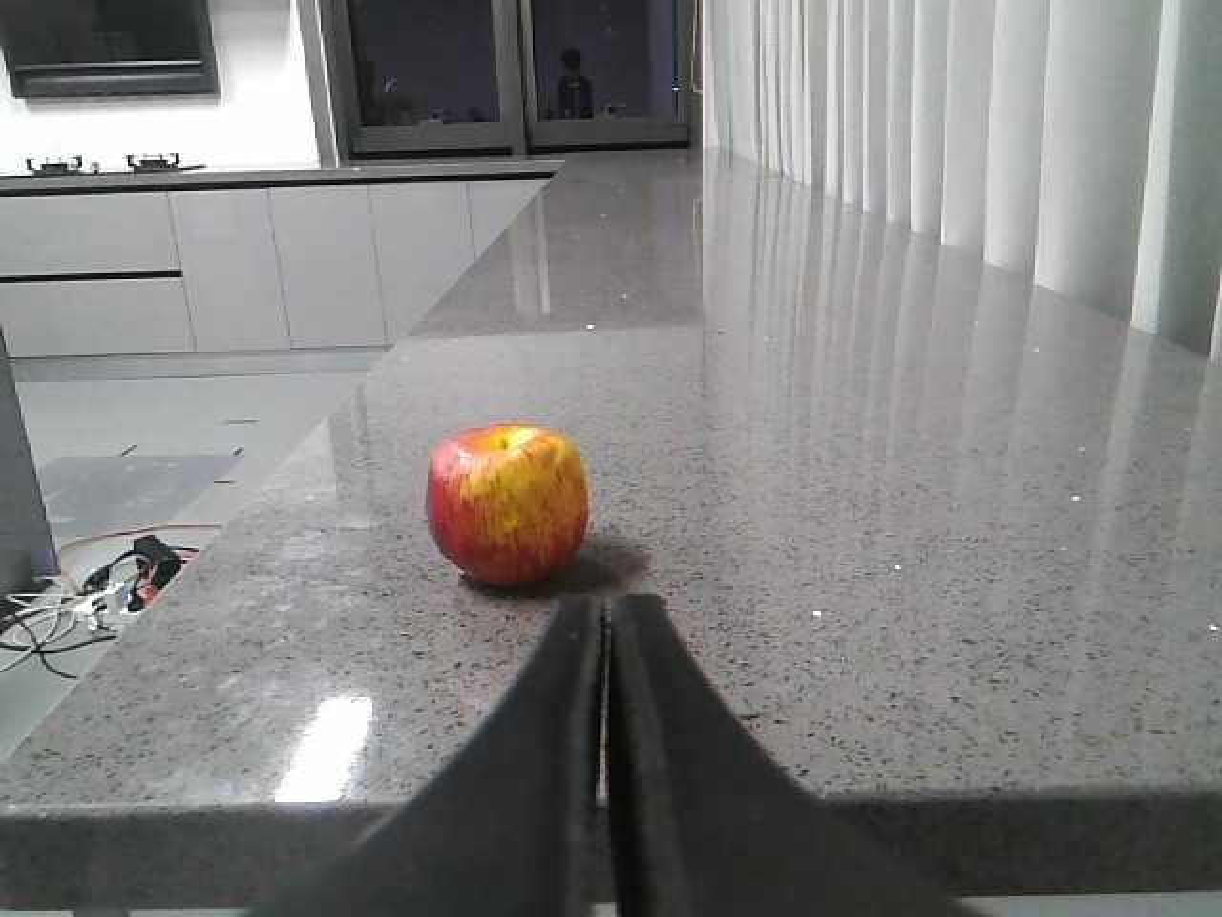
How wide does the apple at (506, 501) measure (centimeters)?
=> That'd be about 7.0 centimeters.
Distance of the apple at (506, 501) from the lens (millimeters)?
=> The depth is 392 millimeters.
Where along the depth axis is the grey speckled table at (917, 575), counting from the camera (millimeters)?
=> About 414 millimeters.
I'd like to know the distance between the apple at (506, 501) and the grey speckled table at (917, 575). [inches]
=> Straight line: 7.2 inches.
